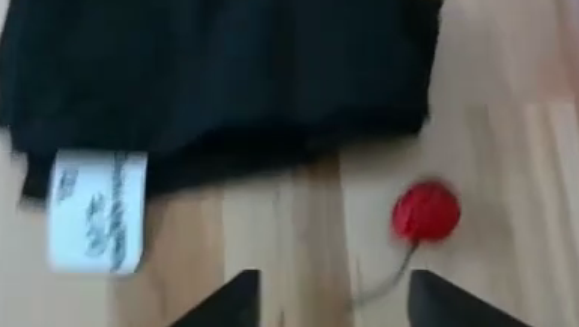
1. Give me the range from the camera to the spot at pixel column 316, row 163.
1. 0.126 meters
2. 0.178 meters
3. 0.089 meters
2
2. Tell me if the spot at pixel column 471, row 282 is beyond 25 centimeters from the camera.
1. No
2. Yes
1
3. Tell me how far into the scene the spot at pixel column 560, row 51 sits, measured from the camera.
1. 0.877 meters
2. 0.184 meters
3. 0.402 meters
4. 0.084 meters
2
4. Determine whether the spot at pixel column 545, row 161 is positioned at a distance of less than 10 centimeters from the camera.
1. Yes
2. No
2
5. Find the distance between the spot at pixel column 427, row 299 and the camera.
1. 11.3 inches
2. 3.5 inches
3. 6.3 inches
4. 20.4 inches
2
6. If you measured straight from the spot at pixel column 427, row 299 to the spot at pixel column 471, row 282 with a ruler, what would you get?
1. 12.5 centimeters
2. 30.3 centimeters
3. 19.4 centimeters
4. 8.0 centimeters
4
